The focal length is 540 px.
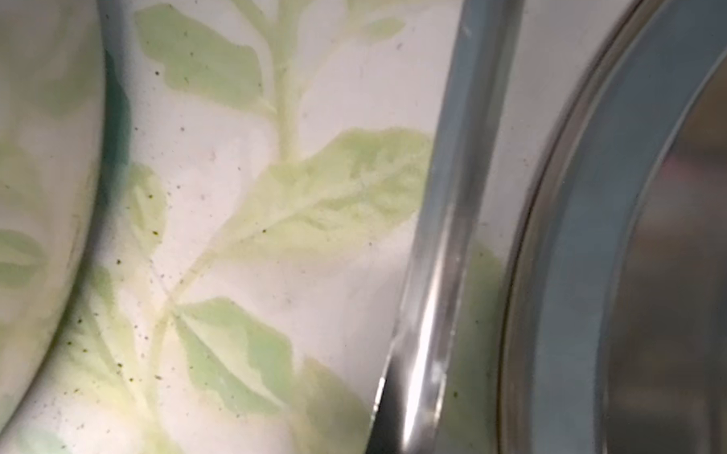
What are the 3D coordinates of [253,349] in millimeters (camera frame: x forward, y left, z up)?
(131, 28, -29)

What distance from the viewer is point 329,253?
13.2 cm

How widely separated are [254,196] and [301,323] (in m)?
0.033

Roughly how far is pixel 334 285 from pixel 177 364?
0.045m

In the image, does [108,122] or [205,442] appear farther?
[108,122]

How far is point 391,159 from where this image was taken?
13.3 centimetres

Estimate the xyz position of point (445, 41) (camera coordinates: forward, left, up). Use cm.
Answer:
(13.5, -1.9, 4.1)

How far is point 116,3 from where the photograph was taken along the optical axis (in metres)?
0.157

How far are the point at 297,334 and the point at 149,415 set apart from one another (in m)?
0.045

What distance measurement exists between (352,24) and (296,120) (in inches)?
1.04

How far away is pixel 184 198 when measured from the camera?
142 mm

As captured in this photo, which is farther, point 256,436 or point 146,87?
point 146,87

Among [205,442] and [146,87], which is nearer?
[205,442]

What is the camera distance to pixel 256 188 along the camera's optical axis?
138 millimetres

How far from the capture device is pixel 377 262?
0.425 feet

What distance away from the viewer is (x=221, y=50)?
0.147m

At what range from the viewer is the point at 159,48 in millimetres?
151

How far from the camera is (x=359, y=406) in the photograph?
4.93 inches

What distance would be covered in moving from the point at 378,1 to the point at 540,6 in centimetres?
3.8

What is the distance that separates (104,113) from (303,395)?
9.3cm

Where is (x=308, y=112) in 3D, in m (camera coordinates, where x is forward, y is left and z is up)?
(0.139, 0.014, 0.027)
